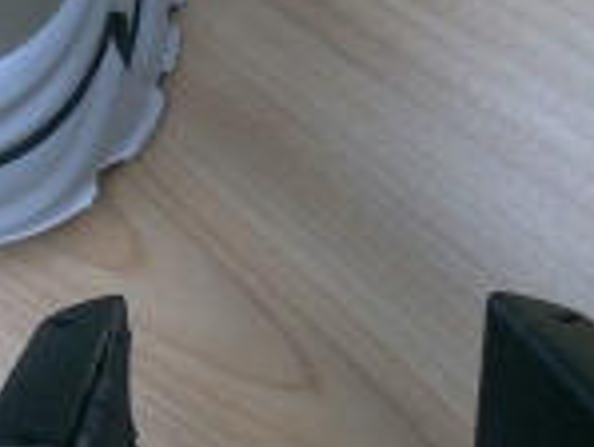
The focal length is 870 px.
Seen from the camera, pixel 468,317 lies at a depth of 6.4 inches.
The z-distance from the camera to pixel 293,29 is 6.7 inches.
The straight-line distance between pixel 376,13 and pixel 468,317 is 2.4 inches.
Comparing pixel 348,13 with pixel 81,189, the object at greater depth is pixel 348,13.
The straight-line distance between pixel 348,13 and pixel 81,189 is 2.5 inches.
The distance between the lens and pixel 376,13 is 6.8 inches.
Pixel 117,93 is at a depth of 5.8 inches.
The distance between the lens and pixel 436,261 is 6.5 inches.
